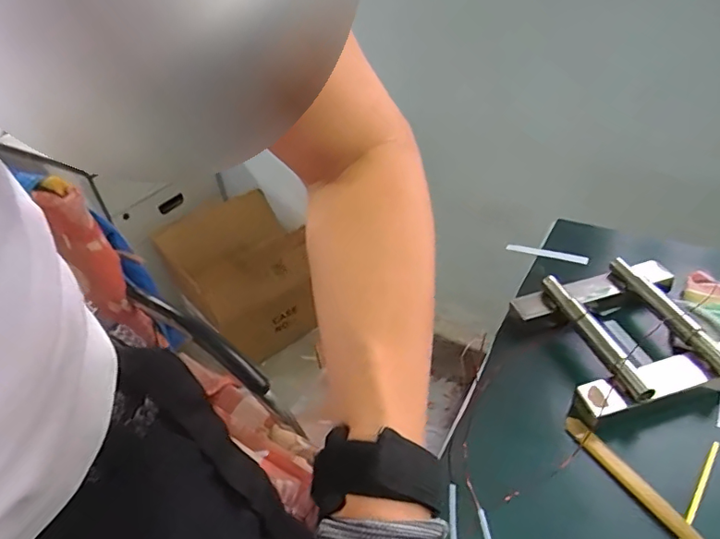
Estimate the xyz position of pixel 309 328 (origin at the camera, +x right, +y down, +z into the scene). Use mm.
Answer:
(-146, 171, 1519)

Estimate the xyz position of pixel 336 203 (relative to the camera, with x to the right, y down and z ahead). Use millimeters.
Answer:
(-12, -34, 268)

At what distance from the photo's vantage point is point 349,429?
227 mm

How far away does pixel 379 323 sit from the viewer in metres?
0.238

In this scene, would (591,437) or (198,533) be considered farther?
(591,437)

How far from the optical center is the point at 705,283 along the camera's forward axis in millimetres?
590

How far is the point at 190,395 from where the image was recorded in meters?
0.348

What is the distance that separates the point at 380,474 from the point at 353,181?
14.0 cm

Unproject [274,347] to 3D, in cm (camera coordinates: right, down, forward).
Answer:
(-24.5, 22.8, 152.9)

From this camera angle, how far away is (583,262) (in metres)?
0.671

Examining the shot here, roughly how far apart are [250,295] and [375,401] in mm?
1402

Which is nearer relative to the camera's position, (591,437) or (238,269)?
(591,437)

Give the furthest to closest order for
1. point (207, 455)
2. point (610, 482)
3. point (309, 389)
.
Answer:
point (309, 389), point (610, 482), point (207, 455)

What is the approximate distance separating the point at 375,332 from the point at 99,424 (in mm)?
159

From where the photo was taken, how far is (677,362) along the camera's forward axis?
50.6 cm

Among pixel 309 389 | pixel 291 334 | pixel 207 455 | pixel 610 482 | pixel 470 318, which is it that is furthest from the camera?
pixel 291 334

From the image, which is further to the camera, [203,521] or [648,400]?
[648,400]

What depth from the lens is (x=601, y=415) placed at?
1.540ft

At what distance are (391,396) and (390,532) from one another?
53 mm

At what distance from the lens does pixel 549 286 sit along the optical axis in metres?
0.581

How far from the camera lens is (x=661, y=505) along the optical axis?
0.410 m

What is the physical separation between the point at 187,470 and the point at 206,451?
0.056ft

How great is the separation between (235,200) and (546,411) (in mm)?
1436
